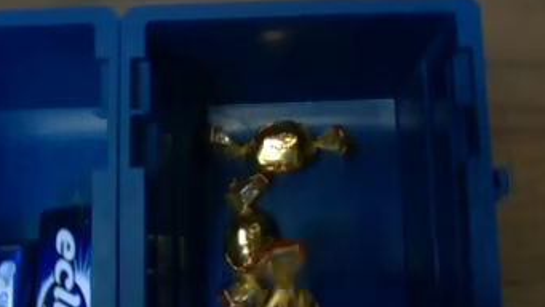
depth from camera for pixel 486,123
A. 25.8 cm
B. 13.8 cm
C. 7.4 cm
B. 13.8 cm
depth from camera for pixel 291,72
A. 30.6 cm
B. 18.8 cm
B. 18.8 cm
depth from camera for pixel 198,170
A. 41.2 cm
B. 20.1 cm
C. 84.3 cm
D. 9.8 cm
B. 20.1 cm
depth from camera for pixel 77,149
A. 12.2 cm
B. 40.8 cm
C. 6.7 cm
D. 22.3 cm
D. 22.3 cm
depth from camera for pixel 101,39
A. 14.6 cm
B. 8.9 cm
A. 14.6 cm
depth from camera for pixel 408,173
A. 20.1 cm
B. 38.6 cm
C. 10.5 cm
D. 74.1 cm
A. 20.1 cm
